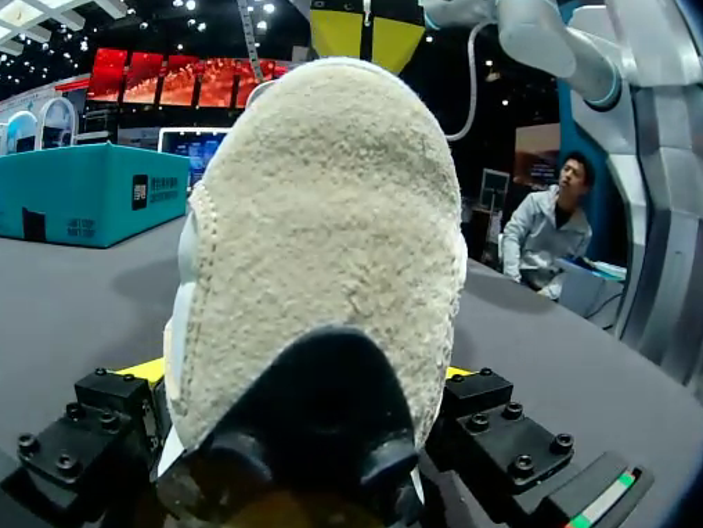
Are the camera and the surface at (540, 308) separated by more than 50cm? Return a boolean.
false

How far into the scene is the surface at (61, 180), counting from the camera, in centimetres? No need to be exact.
23cm

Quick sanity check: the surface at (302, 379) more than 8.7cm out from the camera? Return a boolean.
false

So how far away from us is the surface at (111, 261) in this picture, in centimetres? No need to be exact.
25cm

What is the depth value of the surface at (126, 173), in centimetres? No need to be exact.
31cm

